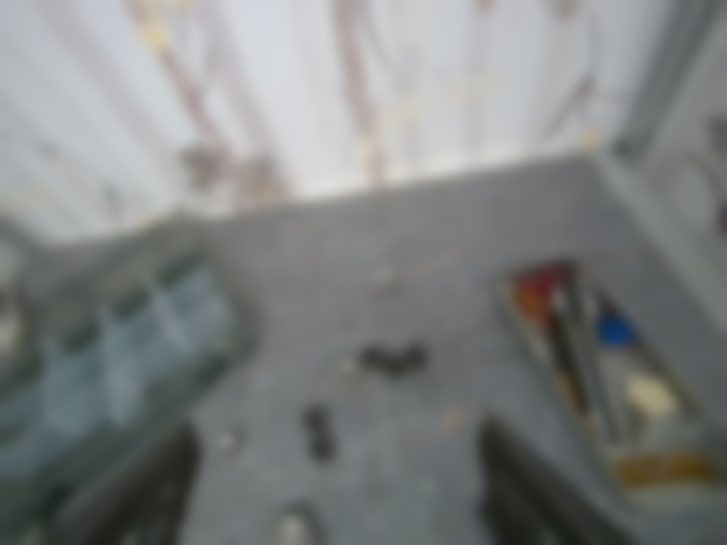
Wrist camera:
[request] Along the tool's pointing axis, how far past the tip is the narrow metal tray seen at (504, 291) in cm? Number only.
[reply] 21.2
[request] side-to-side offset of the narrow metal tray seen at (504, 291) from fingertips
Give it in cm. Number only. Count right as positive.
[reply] 17.8
